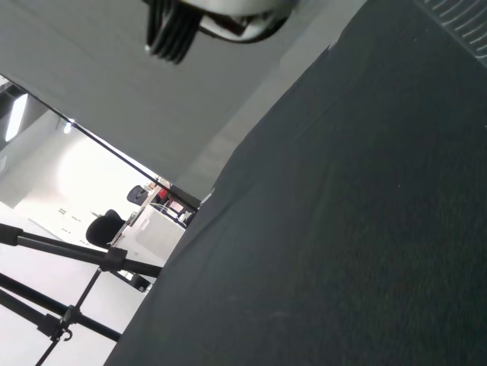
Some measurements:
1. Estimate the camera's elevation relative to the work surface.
9.8 cm
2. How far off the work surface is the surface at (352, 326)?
0.0 cm
